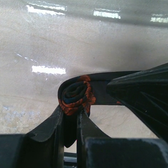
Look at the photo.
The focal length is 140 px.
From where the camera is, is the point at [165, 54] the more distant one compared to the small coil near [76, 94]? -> Yes
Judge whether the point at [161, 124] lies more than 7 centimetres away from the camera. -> Yes
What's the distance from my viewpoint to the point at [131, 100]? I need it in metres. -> ~0.121 metres
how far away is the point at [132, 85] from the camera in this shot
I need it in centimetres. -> ~11.2 centimetres
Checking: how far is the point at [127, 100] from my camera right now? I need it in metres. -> ~0.124 metres
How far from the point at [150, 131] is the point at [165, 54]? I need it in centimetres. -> ~12.2 centimetres
